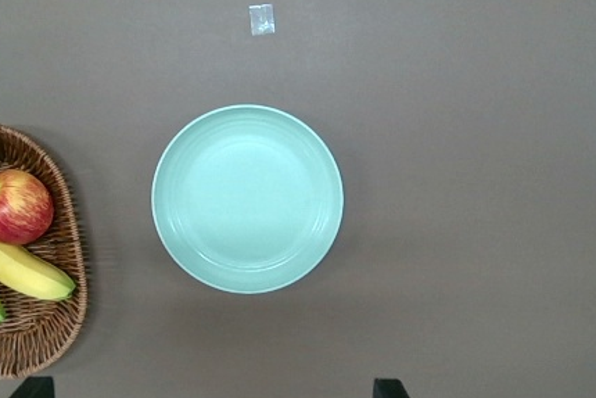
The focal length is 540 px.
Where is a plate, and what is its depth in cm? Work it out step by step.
Position in the image: (247, 180)
Edge pixels: (179, 132), (314, 266)
Span in pixels = sqrt((314 - 179)**2 + (266 - 132)**2) = 190 px
Physical span ~ 19.7 cm
Depth = focal length * physical span / span in pixels = 540 * 19.7 / 190 = 56.0 cm
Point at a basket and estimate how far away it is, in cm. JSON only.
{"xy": [10, 350], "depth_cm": 59.1}
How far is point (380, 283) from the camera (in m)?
0.585
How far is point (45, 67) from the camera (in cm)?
56.9
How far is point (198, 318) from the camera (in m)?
0.597
